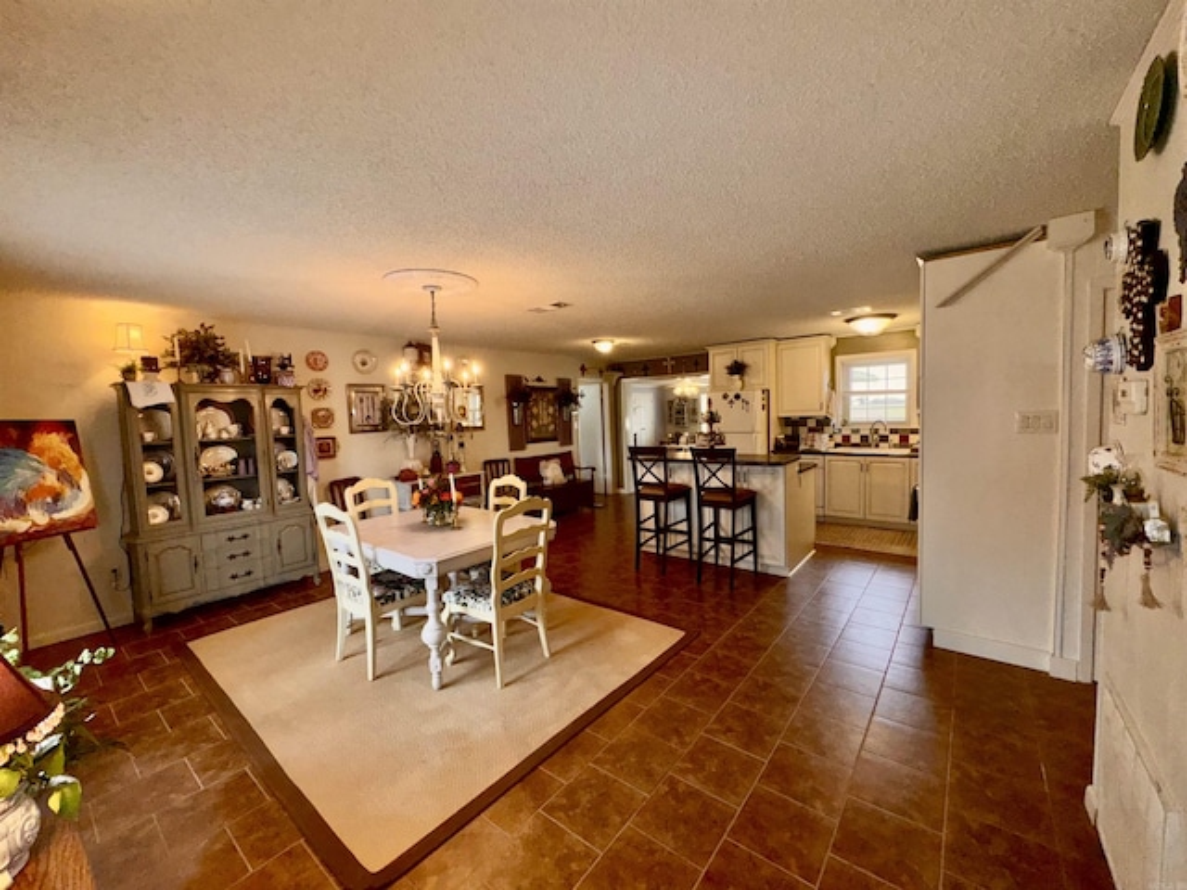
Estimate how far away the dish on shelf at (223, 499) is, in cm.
373.6
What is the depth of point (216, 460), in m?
3.732
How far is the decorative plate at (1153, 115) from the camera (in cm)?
114.3
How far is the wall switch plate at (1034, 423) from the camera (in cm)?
245.7
